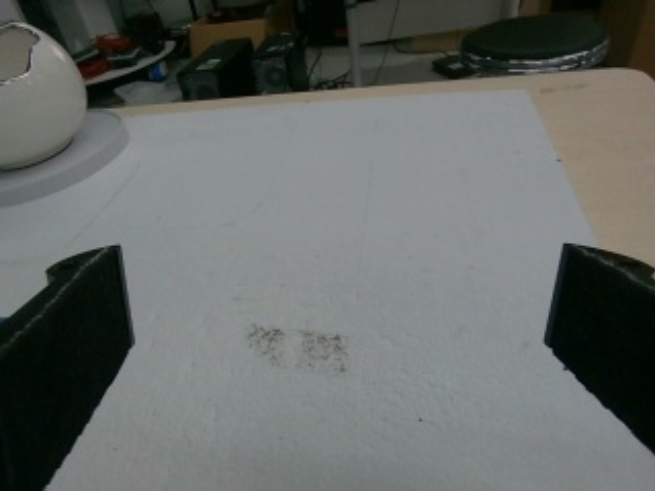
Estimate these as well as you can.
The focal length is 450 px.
is the camera less than 20 cm away from the point at <353, 215>
(yes/no)
Answer:
No
For this image, is the point at <64, 273> less than 10 cm away from the camera? (yes/no)
Answer:
Yes
What's the z-distance of the point at <82, 33> from the camera, in centimetres? Roughly is fine. Number only.
Answer:
249
Compare the point at <461, 86> with the point at <424, 410>: which one is closer to the camera?
Answer:
point at <424, 410>
How far away from the viewer does the point at <140, 242> sit, in centimetres? Roughly is fine. Number only.
Answer:
29
Please give distance of the point at <82, 33> from the point at <424, 410>. Report lengths in centimetres. Roughly is fine. Number only.
Answer:
304
